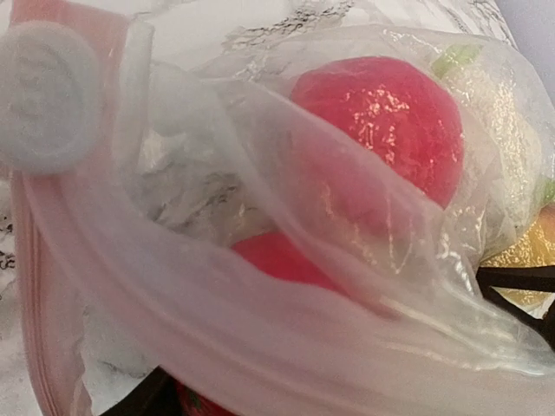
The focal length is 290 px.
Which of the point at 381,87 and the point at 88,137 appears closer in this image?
the point at 381,87

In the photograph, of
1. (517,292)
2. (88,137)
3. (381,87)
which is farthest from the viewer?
(517,292)

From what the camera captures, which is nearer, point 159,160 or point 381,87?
point 381,87

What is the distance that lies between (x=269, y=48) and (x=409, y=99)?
9.3 cm

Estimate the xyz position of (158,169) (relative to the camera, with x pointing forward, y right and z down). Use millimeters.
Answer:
(116, -53, -19)

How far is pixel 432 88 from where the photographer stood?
91mm

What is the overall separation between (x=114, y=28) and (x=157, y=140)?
70 millimetres

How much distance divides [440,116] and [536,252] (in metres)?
0.136

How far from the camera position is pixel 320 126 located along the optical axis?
86 millimetres

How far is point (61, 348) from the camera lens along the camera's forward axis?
0.303ft

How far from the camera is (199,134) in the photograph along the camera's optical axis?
119mm

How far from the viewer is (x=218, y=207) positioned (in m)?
0.122

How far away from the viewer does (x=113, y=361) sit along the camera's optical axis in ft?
0.344

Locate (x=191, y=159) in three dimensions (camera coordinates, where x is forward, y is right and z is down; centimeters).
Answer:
(11.9, -3.9, -2.3)

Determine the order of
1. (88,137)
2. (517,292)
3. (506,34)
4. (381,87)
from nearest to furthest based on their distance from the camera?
1. (381,87)
2. (88,137)
3. (517,292)
4. (506,34)

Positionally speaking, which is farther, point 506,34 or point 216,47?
point 506,34

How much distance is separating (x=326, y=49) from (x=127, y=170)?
129 mm

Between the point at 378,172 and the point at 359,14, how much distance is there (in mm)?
162

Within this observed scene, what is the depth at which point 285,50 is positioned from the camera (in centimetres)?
14.7

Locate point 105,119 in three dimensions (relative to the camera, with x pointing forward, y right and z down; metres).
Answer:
(0.110, -0.079, -0.042)

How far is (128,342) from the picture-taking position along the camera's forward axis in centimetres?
10.9

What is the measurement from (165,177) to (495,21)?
48.6cm

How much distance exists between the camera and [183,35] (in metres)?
0.126
